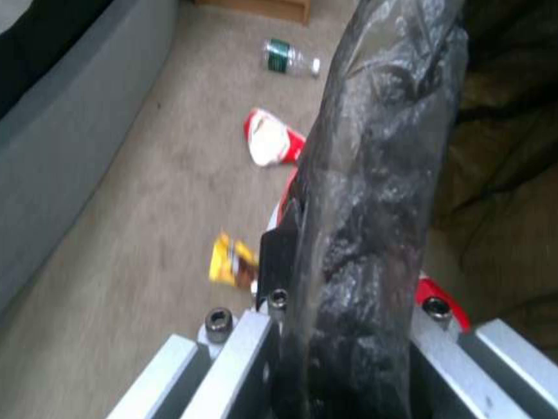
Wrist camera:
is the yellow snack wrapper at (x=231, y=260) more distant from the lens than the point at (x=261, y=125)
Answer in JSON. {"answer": false}
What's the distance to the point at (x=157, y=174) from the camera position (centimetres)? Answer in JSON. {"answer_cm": 70.9}
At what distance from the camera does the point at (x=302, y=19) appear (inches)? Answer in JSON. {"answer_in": 43.6}
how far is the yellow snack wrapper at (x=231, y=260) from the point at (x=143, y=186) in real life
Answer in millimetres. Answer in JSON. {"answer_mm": 257}
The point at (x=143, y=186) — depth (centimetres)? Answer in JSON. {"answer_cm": 68.8}
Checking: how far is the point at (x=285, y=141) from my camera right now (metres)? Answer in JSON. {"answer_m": 0.746}
